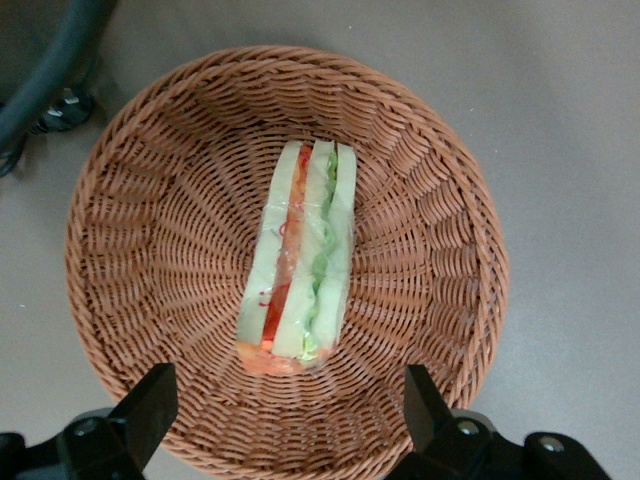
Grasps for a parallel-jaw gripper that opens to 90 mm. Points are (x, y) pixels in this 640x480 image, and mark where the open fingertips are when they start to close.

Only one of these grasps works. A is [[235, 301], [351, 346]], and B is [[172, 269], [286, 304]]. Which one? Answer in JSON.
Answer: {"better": "A", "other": "finger_hits_object"}

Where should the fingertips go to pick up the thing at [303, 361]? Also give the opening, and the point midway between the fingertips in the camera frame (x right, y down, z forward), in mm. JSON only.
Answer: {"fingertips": [[227, 262], [359, 351]], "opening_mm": 83, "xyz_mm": [-16, 32, 202]}

